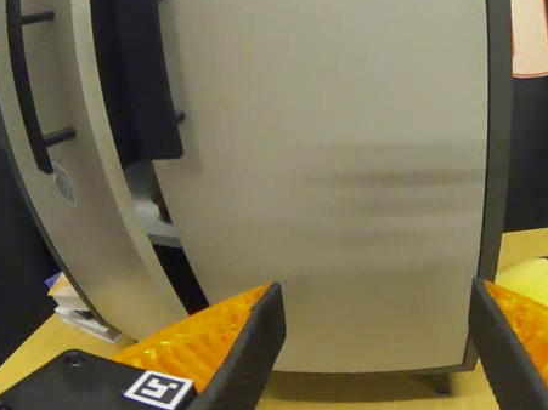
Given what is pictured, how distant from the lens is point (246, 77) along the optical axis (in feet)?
0.80

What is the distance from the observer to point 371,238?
293mm

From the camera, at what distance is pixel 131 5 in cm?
20.2

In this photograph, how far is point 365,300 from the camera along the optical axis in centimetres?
33.0

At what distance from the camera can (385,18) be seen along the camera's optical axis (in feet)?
0.67

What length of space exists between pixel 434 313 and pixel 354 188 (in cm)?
16.5

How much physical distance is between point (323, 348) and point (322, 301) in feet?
0.28

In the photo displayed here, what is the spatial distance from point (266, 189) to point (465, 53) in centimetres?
17.7

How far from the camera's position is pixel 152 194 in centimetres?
31.6

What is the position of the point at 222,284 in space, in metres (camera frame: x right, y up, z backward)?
(-0.049, -0.084, -0.353)

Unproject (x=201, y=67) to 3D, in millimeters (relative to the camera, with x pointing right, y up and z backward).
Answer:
(-53, 102, -246)

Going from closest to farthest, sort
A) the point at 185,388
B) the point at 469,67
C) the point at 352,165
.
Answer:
1. the point at 185,388
2. the point at 469,67
3. the point at 352,165

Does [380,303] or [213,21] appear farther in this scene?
[380,303]

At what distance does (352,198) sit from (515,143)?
0.79m

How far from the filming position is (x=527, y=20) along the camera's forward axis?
68.2 cm

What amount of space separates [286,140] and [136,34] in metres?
0.13

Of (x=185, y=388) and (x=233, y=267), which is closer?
(x=185, y=388)

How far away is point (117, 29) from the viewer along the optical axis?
21.1cm

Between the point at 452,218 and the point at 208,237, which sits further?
the point at 208,237

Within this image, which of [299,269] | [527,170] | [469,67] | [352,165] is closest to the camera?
[469,67]

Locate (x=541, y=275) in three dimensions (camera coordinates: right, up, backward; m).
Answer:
(0.398, -0.149, -0.494)

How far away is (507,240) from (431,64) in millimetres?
703

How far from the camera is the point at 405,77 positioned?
0.22 meters
